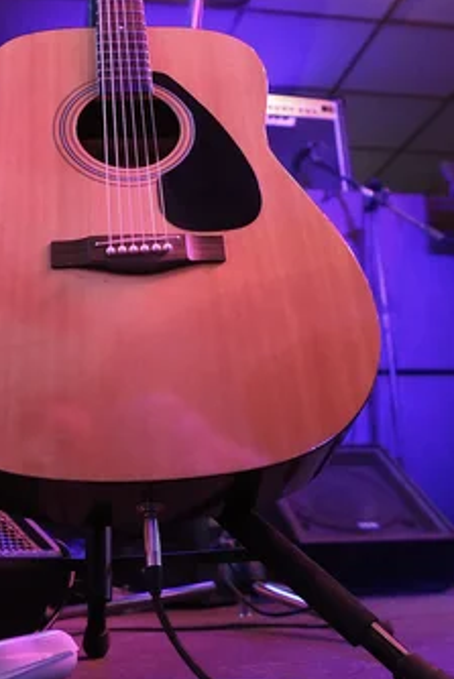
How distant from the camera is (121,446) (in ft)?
2.20

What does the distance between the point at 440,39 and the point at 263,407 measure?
11.8 ft

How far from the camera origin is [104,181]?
840 millimetres

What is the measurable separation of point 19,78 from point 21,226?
234 mm

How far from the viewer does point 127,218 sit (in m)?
0.80

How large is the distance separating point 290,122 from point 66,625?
2504mm

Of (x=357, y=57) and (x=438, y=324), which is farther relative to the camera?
(x=357, y=57)

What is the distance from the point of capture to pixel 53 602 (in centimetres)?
105

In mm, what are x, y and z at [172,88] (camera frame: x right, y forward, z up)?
(-63, 927, 288)

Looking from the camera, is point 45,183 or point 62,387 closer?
point 62,387

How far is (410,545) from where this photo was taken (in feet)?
7.71

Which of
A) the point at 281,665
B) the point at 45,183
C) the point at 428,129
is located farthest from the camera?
the point at 428,129

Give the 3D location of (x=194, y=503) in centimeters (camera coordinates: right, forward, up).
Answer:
(-3, 73, -14)

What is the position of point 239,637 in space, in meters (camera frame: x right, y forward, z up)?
(0.02, 1.43, -0.49)

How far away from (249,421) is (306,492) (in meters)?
1.83

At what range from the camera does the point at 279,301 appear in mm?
759

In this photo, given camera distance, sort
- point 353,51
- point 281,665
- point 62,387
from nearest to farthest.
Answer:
point 62,387, point 281,665, point 353,51

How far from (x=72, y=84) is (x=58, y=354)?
0.37 meters

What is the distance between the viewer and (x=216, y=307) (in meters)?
0.75

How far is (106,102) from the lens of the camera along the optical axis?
901 mm

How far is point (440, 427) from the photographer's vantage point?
127 inches

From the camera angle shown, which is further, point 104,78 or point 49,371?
point 104,78

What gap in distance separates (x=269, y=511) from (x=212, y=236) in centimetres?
173
